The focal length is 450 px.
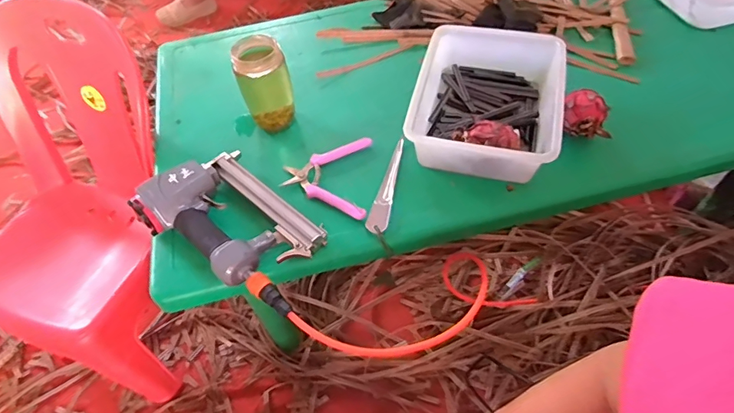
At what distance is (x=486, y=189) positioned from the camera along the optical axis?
25.93 inches

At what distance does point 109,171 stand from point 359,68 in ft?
1.767

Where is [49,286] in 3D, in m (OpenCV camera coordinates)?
(-0.566, 0.143, 0.788)

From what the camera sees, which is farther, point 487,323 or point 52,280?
point 487,323

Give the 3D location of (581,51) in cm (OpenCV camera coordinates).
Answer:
(39.3, -28.5, 83.8)

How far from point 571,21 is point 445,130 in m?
0.395

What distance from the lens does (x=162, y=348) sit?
1.007 metres

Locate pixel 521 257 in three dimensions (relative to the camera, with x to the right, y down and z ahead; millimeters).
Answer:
(386, 127, 1133)

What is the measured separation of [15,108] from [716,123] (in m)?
1.217

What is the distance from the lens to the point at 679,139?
74.5 cm

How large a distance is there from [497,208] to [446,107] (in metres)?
0.195

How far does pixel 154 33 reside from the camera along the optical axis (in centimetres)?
174.2

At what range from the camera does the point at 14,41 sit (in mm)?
740

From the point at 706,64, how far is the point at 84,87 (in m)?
1.102

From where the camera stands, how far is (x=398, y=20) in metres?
0.888

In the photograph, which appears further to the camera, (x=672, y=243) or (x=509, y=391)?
(x=672, y=243)

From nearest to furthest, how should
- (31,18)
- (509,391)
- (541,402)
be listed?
(541,402) < (31,18) < (509,391)

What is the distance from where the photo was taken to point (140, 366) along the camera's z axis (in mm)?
809

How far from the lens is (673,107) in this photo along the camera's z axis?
0.784 meters

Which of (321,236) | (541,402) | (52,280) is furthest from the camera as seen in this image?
(52,280)

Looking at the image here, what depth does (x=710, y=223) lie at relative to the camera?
1.058 m

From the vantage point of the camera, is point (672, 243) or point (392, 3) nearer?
point (392, 3)

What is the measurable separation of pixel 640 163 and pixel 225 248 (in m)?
0.635
